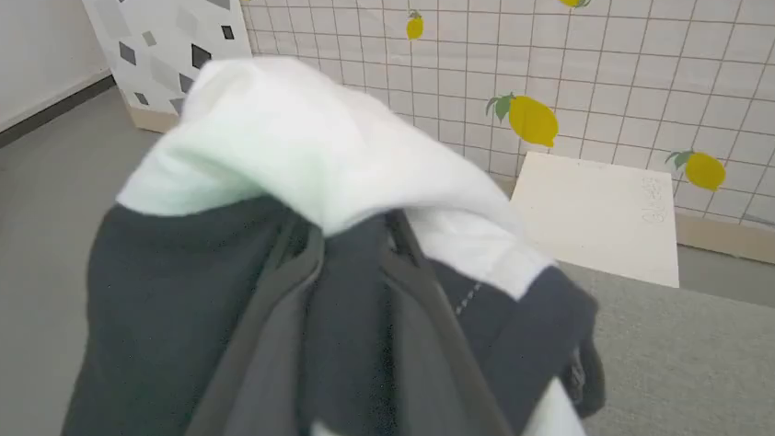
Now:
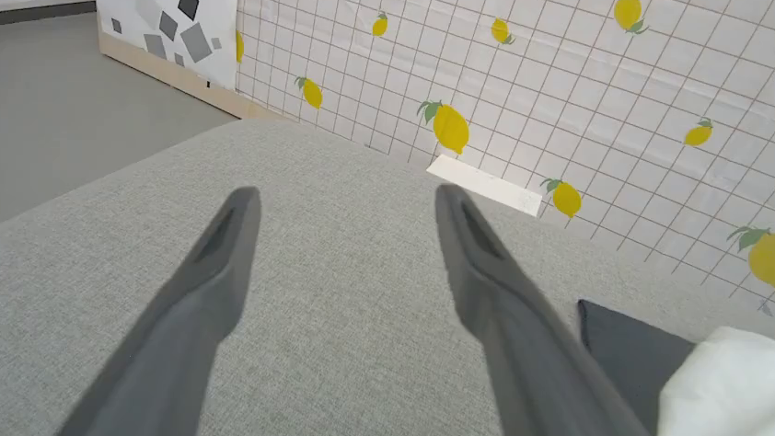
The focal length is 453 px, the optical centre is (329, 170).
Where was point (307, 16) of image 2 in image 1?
[329, 37]
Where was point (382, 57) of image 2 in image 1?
[427, 61]
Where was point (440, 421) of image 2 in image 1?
out of view
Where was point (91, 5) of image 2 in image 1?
[112, 80]
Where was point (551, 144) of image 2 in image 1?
[670, 112]
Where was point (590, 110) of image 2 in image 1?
[715, 60]
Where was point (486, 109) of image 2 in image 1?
[573, 90]
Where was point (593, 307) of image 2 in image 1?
out of view
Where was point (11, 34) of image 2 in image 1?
[49, 133]
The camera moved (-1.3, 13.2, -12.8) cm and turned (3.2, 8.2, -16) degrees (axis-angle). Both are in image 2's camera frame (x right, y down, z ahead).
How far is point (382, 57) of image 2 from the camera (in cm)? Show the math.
Match in image 1: (427, 61)
Lens distortion: small
Corrected for the turn = (427, 61) rotated by (-3.2, -8.2, 16) degrees = (383, 111)
Disparity in y = 111 - 57 = 54 px
Pixels from centre = 111 - 170 = -59 px
Depth = (focal length * move down - pixels from centre * move ahead) / disparity = (453 * 13.2 - (-59) * (-12.8)) / 54 = (5979.6 - 755.2) / 54 = 5224.4 / 54 = 96.7 cm
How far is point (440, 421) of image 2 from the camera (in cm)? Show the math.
Match in image 1: out of view, so can't triangulate
Depth by eye ~ 22.0 cm
